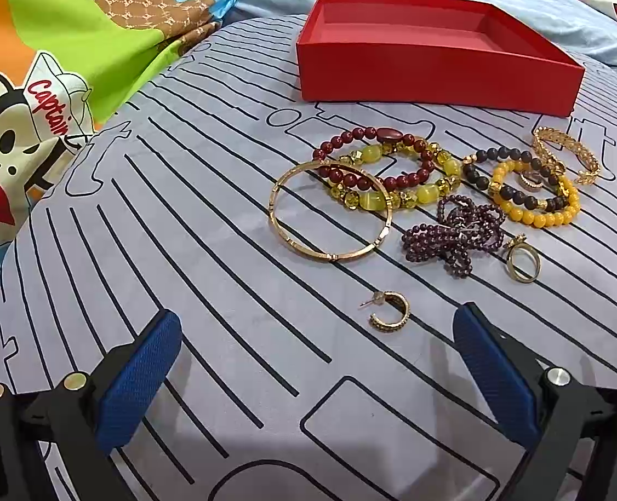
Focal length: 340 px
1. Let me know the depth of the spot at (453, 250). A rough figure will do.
15 cm.
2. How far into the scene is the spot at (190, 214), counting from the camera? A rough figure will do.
18 cm.
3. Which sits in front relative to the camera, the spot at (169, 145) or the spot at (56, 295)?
The spot at (56, 295).
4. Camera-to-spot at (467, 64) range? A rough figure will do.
20 cm.
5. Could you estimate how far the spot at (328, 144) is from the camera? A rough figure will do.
19 cm.
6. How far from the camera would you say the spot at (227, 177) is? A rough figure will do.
20 cm.
